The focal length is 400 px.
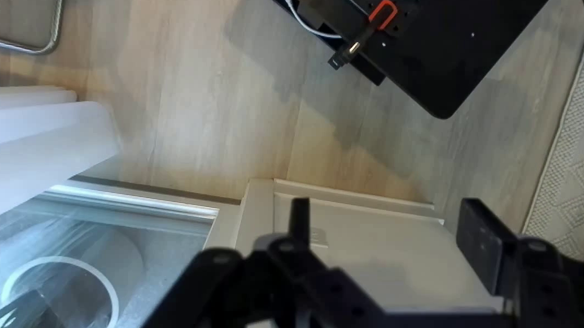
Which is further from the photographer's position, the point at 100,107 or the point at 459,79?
the point at 100,107

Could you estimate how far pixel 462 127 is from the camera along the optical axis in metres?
1.447

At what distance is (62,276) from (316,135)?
0.936 m

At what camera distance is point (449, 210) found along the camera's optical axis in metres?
1.515

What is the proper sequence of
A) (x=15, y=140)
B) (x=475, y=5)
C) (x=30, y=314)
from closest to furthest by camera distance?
(x=475, y=5)
(x=15, y=140)
(x=30, y=314)

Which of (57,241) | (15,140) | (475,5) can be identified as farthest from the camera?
(57,241)

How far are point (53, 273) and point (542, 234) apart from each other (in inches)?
69.58

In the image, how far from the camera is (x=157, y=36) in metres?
1.337

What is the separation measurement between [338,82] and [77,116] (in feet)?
2.648

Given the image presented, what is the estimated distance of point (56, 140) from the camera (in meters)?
1.002

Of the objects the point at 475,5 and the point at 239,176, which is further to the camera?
the point at 239,176

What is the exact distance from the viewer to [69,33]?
1326 millimetres

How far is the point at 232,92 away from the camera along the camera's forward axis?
1.380m

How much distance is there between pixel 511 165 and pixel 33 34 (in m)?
1.709

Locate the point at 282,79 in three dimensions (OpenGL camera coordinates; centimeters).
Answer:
(-3.1, 28.6, -137.7)

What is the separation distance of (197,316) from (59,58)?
4.896 ft

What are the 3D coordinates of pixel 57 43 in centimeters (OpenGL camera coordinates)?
(-74.6, 38.3, -133.2)

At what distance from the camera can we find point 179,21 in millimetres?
1329

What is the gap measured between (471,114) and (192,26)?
1.015 meters

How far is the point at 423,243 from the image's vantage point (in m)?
1.112

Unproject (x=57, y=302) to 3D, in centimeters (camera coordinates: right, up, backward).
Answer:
(-70.8, -42.0, -123.8)

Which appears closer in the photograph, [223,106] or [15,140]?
[15,140]

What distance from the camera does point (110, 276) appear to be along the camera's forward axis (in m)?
1.328
